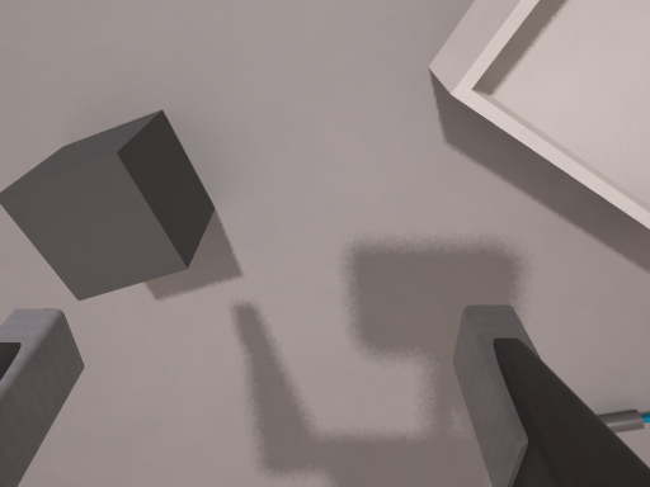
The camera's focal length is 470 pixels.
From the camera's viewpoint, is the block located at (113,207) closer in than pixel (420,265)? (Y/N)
Y.
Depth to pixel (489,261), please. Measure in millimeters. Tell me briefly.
Looking through the camera, pixel (489,261) is about 175 mm away.
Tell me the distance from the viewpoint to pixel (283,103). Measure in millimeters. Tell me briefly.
The z-distance from the camera to pixel (283,103) is 145 mm.
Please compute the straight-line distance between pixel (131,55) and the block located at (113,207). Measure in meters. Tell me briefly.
The 3D distance between pixel (131,55) and the block located at (113,207) comes to 0.048 m.
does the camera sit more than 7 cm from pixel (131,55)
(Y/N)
Y.
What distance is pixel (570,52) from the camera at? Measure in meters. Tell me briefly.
The distance between the lens and pixel (570,52) is 0.133 m.
